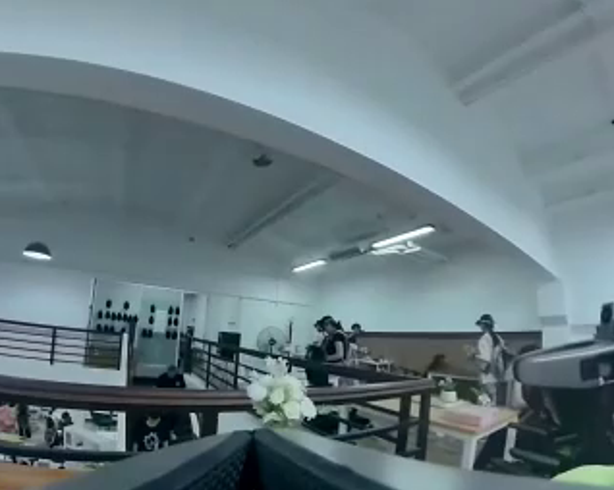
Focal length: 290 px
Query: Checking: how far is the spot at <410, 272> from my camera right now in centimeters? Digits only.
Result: 571
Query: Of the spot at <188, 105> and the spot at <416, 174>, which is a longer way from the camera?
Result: spot at <416, 174>
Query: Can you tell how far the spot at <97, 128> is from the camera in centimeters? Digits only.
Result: 287
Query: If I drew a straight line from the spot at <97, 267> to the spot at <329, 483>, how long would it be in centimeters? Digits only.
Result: 595
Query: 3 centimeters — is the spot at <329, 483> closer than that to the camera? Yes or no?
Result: No
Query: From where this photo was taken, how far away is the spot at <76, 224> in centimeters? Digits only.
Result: 442
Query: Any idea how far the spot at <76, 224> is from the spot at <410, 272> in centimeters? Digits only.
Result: 647
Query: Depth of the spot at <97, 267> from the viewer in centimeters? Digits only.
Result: 456
